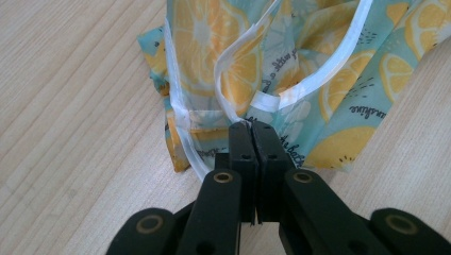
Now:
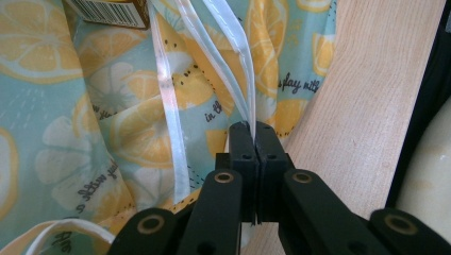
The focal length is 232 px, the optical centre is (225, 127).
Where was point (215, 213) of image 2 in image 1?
on the gripper
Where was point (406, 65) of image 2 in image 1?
out of view
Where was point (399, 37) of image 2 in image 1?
out of view
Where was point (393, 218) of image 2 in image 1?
on the gripper
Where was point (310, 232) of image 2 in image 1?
on the gripper
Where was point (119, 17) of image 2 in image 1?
out of view
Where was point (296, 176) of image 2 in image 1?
on the gripper
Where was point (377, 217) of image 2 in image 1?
on the gripper
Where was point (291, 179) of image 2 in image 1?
on the gripper
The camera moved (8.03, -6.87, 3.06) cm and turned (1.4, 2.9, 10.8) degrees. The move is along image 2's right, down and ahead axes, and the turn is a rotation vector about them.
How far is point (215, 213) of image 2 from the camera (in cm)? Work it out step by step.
Same point in image 1: it moves with the camera, so can't triangulate
Depth ≈ 5.5 cm
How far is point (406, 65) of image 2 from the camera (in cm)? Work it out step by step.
Same point in image 1: out of view, so can't triangulate
Depth ≈ 13.6 cm
